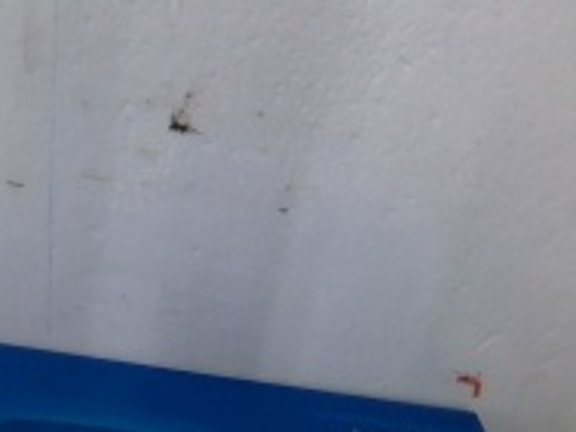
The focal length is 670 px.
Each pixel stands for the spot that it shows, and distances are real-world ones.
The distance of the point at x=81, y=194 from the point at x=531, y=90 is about 14.5 centimetres.
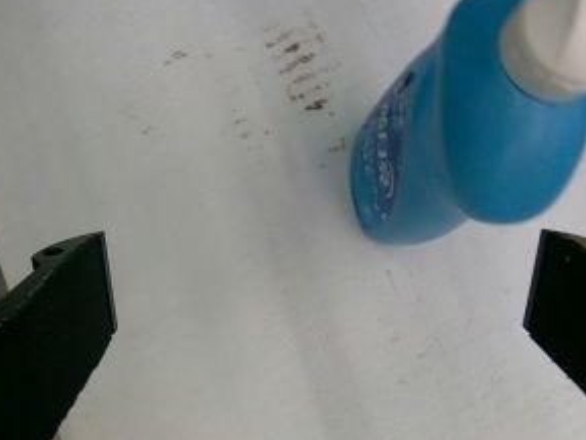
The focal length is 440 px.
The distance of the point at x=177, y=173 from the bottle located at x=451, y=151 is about 19.8 centimetres.
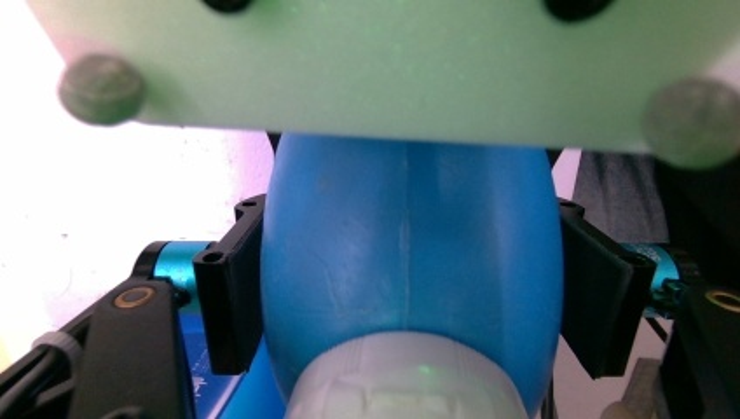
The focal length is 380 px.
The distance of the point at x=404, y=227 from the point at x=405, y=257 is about 0.5 centimetres.
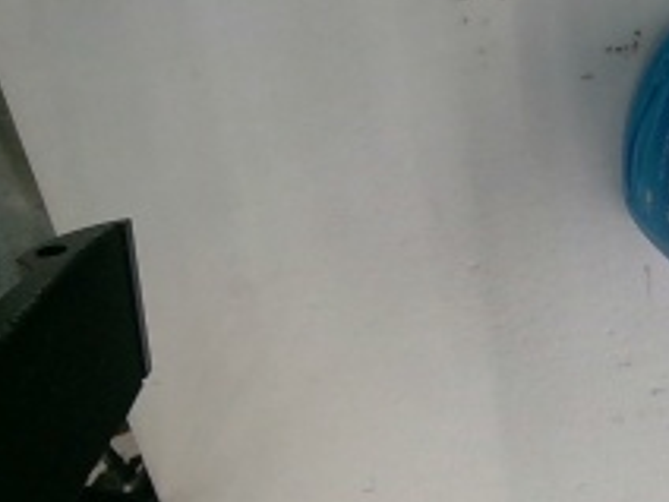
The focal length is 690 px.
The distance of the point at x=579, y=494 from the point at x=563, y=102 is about 18.2 centimetres.
